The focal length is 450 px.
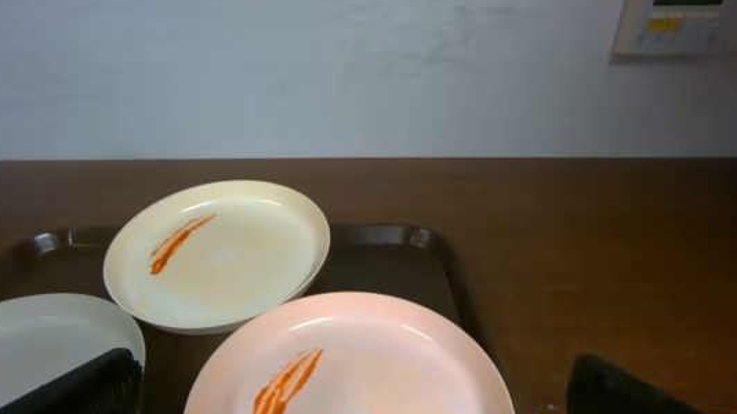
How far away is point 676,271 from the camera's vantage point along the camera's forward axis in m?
0.412

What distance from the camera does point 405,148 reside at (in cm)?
62.6

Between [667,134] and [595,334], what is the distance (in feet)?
1.403

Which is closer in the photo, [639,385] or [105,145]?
[639,385]

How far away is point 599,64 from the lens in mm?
581

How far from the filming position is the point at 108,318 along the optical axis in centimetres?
31.4

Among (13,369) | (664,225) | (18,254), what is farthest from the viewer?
(664,225)

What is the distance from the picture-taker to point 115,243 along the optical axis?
0.373m

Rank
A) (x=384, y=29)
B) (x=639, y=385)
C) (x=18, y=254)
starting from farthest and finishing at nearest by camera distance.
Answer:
1. (x=384, y=29)
2. (x=18, y=254)
3. (x=639, y=385)

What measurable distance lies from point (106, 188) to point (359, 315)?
0.390 metres

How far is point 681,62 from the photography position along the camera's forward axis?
1.920 ft

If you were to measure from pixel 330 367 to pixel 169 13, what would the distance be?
464 mm

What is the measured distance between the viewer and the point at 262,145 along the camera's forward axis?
615mm

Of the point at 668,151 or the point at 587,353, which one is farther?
the point at 668,151

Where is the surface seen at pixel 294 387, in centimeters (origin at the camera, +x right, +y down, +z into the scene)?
(-4.8, 11.6, 28.5)

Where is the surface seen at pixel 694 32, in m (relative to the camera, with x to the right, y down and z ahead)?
(0.400, -0.214, 0.562)

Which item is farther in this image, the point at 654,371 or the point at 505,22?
the point at 505,22

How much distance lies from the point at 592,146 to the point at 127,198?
614 millimetres

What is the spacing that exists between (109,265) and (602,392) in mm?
369

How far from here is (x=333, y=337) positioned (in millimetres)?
320

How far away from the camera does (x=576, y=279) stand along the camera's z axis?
39.9 cm

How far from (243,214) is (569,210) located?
1.160 feet

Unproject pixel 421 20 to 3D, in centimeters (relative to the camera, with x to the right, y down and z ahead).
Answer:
(6.4, -22.7, 54.7)
